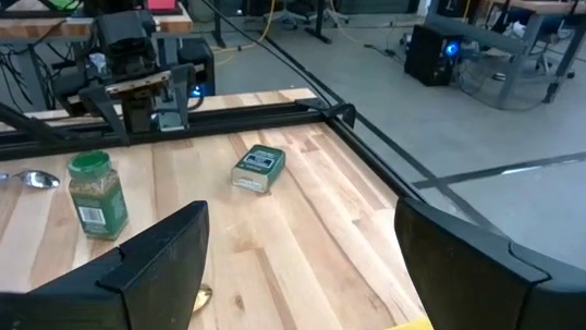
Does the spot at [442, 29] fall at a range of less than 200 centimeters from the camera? no
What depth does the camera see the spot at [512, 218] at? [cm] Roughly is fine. approximately 191 centimeters
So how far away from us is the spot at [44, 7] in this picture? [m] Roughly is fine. approximately 1.45 meters
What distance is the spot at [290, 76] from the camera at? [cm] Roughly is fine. approximately 348 centimeters
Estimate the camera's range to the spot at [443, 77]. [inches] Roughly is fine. approximately 137 inches
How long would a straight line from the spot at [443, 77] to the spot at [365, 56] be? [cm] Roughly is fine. approximately 107 centimeters
